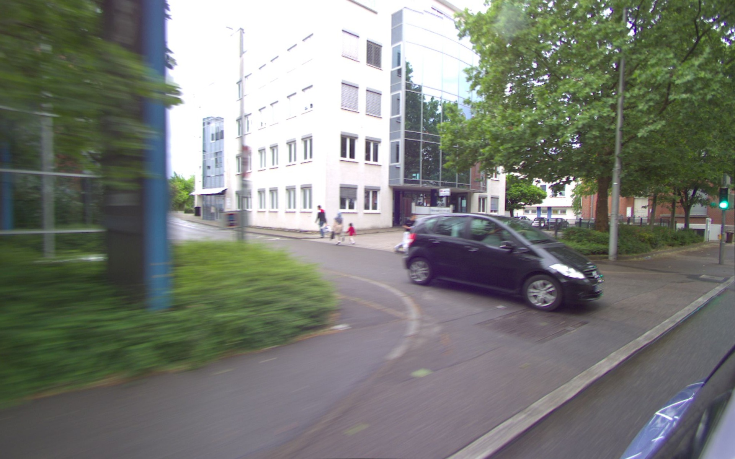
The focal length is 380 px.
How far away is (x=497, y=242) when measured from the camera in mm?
7980

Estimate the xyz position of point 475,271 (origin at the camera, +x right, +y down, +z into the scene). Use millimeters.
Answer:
(2166, 849, 7281)

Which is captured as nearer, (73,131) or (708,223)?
(73,131)

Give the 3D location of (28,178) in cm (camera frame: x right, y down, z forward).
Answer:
(-747, -101, 849)

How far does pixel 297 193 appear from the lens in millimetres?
26497

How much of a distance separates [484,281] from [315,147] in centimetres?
1920

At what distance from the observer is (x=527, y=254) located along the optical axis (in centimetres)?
666

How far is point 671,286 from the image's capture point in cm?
920

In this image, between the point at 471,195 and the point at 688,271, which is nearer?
the point at 688,271

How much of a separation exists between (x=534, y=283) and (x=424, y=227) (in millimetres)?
2608

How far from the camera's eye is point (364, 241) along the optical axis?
19.2 m

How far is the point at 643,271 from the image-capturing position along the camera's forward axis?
455 inches

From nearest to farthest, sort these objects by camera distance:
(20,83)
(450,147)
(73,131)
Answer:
(20,83) < (73,131) < (450,147)

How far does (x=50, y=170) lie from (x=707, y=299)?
47.0 ft

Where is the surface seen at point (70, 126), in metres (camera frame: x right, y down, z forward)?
(-5.38, -1.75, 7.01)

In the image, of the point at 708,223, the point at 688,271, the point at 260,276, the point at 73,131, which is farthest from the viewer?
the point at 708,223

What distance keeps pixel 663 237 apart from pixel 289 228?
23.4 metres

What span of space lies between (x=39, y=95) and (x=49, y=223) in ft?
23.6

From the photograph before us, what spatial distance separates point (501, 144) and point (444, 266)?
382 inches

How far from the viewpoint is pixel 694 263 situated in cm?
1445

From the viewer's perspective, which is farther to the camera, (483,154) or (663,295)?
(483,154)

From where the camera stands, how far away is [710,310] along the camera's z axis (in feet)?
22.6

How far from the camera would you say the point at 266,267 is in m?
5.46
